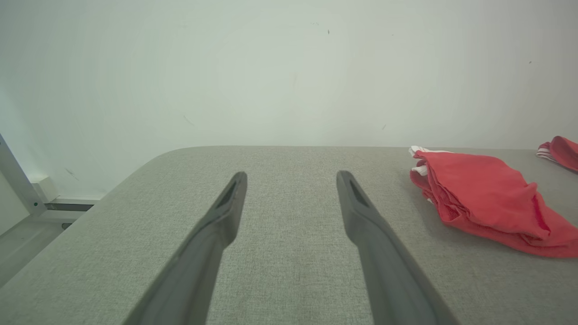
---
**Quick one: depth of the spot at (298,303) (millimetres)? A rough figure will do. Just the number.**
197

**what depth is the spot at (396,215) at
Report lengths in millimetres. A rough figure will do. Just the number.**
282

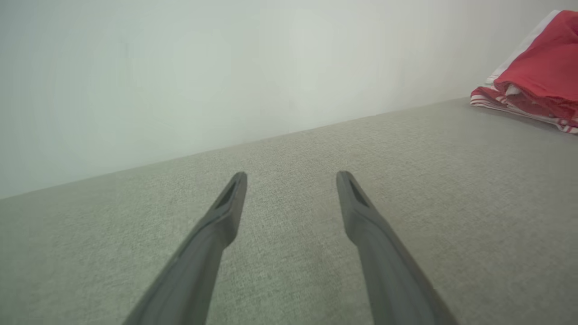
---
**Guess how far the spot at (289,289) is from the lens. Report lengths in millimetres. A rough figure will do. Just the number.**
124

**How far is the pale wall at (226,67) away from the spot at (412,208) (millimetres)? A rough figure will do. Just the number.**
379

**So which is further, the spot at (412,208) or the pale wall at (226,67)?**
pale wall at (226,67)

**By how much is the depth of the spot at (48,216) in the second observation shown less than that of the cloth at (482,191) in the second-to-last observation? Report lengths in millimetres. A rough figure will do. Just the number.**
65

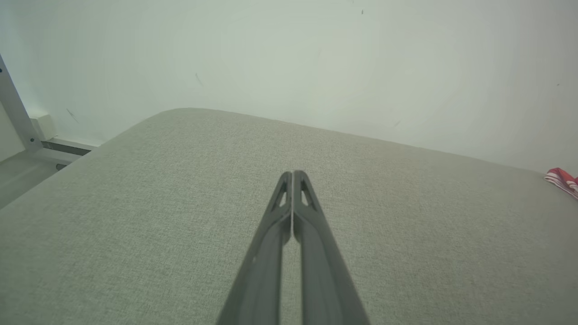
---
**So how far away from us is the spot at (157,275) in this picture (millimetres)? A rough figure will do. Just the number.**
179

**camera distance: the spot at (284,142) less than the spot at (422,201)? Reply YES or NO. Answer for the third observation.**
NO.

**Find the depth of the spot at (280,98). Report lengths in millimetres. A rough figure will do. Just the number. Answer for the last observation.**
619

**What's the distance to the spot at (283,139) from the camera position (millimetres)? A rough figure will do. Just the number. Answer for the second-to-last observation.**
306

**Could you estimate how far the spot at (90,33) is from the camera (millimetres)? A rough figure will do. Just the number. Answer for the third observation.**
570

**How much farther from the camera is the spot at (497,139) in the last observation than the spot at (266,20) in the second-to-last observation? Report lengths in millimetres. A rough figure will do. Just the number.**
237

